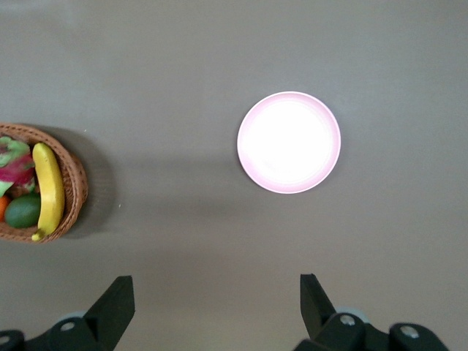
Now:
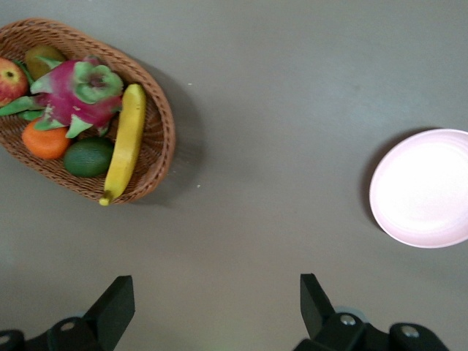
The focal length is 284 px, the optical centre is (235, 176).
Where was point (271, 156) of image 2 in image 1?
[163, 162]
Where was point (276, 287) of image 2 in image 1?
[212, 269]
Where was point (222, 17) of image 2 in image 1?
[90, 75]
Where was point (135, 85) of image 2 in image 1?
[39, 144]
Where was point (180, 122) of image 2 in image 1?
[89, 161]
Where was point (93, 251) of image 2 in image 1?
[61, 292]
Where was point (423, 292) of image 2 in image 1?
[329, 231]
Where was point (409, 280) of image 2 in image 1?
[313, 224]
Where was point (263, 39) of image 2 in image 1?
[123, 79]
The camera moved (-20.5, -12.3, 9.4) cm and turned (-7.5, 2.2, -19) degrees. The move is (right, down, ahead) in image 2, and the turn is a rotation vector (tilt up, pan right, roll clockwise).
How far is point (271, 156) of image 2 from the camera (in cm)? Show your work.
In image 1: (163, 162)
Lens distortion: small
With the camera's turn undone = (163, 162) rotated by (7.5, -2.2, 19) degrees = (165, 99)
Shift in x = 165 - 271 = -106 px
Pixels from centre = 165 - 235 = -70 px
Depth = (focal length * move right - pixels from centre * move ahead) / shift = (284 * (-20.5) - (-70) * 9.4) / (-106) = (-5822 - (-658)) / (-106) = -5164 / (-106) = 48.7 cm
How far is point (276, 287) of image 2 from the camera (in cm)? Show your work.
In image 1: (212, 269)
Lens distortion: small
With the camera's turn undone = (212, 269) rotated by (7.5, -2.2, 19) degrees = (180, 217)
Shift in x = 180 - 276 = -96 px
Pixels from centre = 180 - 235 = -55 px
Depth = (focal length * move right - pixels from centre * move ahead) / shift = (284 * (-20.5) - (-55) * 9.4) / (-96) = (-5822 - (-517)) / (-96) = -5305 / (-96) = 55.3 cm
